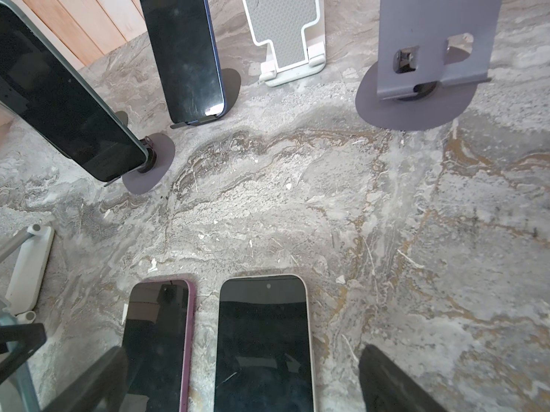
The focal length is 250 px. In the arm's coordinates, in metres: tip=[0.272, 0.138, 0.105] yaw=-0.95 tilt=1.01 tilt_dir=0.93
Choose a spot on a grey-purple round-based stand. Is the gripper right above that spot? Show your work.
Grey-purple round-based stand: pixel (426, 113)
Spot straight below the gripper: (296, 355)
Error right in the picture: about 0.119 m
Error up in the picture: about 0.156 m
Picture right, in the arm's axes = (cos(yaw), sin(yaw)) = (cos(-0.95), sin(-0.95)) = (0.582, -0.813)
Picture up, in the arm's axes = (-sin(yaw), cos(yaw)) = (0.813, 0.582)
Move = error right * picture right + error up * picture up = 0.119 * (0.582, -0.813) + 0.156 * (0.813, 0.582) = (0.196, -0.006) m
New position = tip + move = (0.272, 0.138) + (0.196, -0.006) = (0.468, 0.132) m
Distance to move = sqrt(0.196^2 + (-0.006)^2) = 0.196 m
Lined up (within 0.02 m)? 0.196 >= 0.02, so no
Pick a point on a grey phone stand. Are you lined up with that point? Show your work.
Grey phone stand: pixel (413, 84)
Spot straight below the gripper: (296, 355)
Error right in the picture: about 0.104 m
Error up in the picture: about 0.149 m
Picture right, in the arm's axes = (cos(yaw), sin(yaw)) = (cos(-0.95), sin(-0.95)) = (0.582, -0.813)
Picture up, in the arm's axes = (-sin(yaw), cos(yaw)) = (0.813, 0.582)
Move = error right * picture right + error up * picture up = 0.104 * (0.582, -0.813) + 0.149 * (0.813, 0.582) = (0.182, 0.002) m
New position = tip + move = (0.272, 0.138) + (0.182, 0.002) = (0.454, 0.140) m
Distance to move = sqrt(0.182^2 + 0.002^2) = 0.182 m
Lined up (within 0.02 m)? 0.182 >= 0.02, so no
